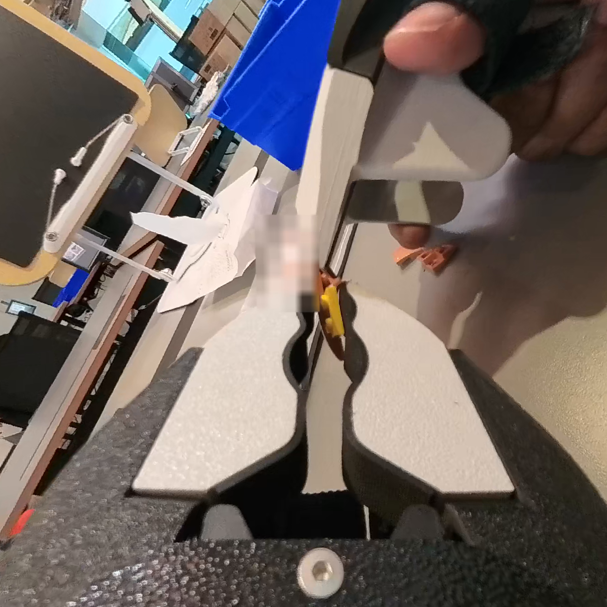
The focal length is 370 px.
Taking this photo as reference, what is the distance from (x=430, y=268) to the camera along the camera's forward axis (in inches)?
7.59

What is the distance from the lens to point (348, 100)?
10.9 cm

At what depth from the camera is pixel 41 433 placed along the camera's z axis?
159.0cm

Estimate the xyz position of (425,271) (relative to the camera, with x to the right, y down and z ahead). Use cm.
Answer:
(6.7, -1.7, 20.2)

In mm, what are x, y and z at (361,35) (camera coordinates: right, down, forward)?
(17, -75, 107)

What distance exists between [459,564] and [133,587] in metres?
0.042

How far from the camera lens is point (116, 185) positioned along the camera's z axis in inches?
96.48

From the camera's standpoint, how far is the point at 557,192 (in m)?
0.163

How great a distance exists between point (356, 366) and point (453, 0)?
0.100 metres

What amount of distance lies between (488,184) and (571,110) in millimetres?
69

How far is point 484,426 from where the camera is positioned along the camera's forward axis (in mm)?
71

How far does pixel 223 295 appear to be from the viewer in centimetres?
41.7

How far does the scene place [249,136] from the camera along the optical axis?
1.296 feet

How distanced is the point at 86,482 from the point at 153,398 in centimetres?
2.0

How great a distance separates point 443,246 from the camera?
195 mm

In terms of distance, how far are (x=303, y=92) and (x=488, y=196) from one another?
0.731 ft

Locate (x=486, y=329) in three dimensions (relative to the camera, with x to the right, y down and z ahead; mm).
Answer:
(80, 11, 157)
